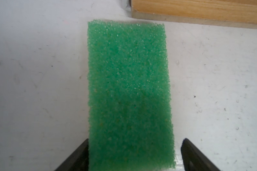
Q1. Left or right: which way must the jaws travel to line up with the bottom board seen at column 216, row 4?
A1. Right.

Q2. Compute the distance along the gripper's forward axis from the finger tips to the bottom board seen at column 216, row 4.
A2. About 7.7 cm.

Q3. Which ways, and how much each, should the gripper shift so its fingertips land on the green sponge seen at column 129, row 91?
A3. 0.5 cm left, 4.0 cm up, 1.7 cm forward.

